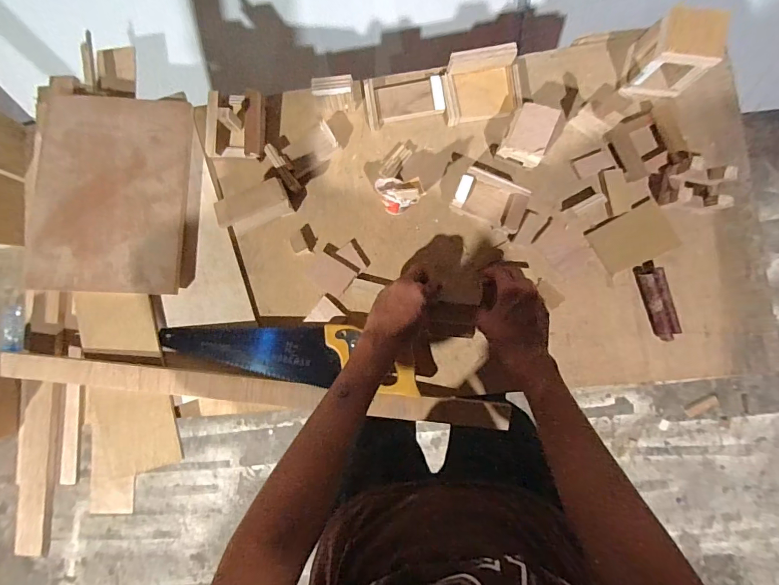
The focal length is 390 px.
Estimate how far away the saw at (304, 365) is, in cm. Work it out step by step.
Edge pixels: (160, 342), (413, 366)
Physical span ~ 40.0 cm
Apparent span = sqrt((413 - 160)**2 + (366 - 342)**2) = 254 px
Distance = focal length * physical span / apparent span = 390 * 40.0 / 254 = 61.4 cm
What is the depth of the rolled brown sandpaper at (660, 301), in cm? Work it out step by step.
Edge pixels: (645, 262), (671, 341)
Physical span ~ 12.0 cm
Apparent span = sqrt((671 - 645)**2 + (341 - 262)**2) = 83 px
Distance = focal length * physical span / apparent span = 390 * 12.0 / 83 = 56.4 cm
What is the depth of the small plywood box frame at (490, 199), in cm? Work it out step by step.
Edge pixels: (458, 182), (524, 215)
Physical span ~ 11.1 cm
Apparent span = sqrt((524 - 458)**2 + (215 - 182)**2) = 74 px
Distance = focal length * physical span / apparent span = 390 * 11.1 / 74 = 58.5 cm
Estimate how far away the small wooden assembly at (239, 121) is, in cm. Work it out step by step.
Edge pixels: (248, 91), (248, 158)
Physical span ~ 11.0 cm
Apparent span = 158 - 91 = 67 px
Distance = focal length * physical span / apparent span = 390 * 11.0 / 67 = 64.0 cm
